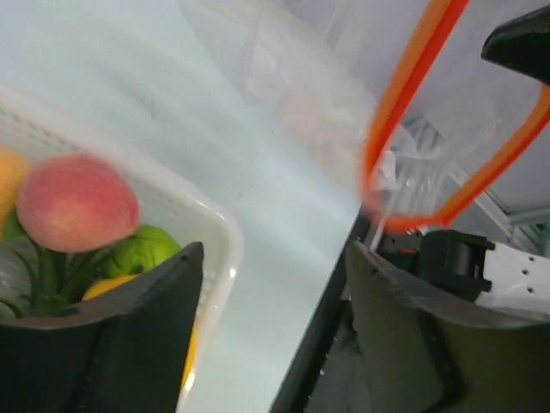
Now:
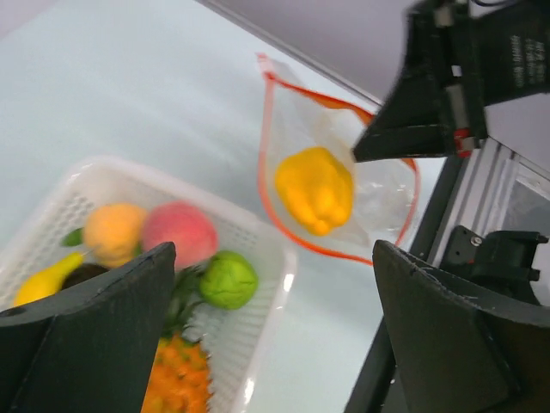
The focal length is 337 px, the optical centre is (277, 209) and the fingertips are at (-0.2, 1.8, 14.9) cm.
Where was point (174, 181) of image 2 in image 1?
[75, 124]
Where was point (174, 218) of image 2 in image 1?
[73, 179]
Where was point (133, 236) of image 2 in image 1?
[4, 199]
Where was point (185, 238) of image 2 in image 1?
[91, 210]
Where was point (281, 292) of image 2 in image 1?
[221, 286]
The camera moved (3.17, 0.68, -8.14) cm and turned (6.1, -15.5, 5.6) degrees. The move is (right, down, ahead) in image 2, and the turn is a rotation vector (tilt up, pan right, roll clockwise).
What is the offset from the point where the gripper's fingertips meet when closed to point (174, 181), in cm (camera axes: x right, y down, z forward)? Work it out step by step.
Same point in image 1: (75, 124)
Lens distortion: small
Corrected for the turn = (75, 124) rotated by (-6.1, 15.5, -5.6) degrees = (182, 182)
Parallax in x = 182 - 174 = 8 px, too small to triangulate
Estimated depth ≈ 36.9 cm
Right of the camera = (x - centre x) × depth / focal length = (174 - 277) × 36.9 / 337 = -11.3 cm
Down from the camera = (y - centre y) × depth / focal length = (181 - 209) × 36.9 / 337 = -3.1 cm
From the fingertips = (right, down, depth) - fingertips = (-11.3, -3.1, 36.9) - (-0.2, 1.8, 14.9) = (-11.1, -4.9, 22.0) cm
Between the fingers? no
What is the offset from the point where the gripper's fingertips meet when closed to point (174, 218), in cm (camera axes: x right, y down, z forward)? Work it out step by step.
Same point in image 1: (73, 179)
Lens distortion: small
Corrected for the turn = (73, 179) rotated by (-6.1, 15.5, -5.6) degrees = (182, 230)
Parallax in y = 230 - 218 = 12 px
Pixels from centre = 230 - 209 = 21 px
Depth = (focal length × move down - pixels from centre × move ahead) / parallax = (337 × 0.68 - 21 × (-8.14)) / 12 = (229.16 - (-170.94)) / 12 = 400.1 / 12 = 33.3 cm
Right of the camera ≈ -10.3 cm
Down from the camera ≈ 1.0 cm
From the fingertips = (right, down, depth) - fingertips = (-10.3, 1.0, 33.3) - (-0.2, 1.8, 14.9) = (-10.1, -0.8, 18.4) cm
Between the fingers? no
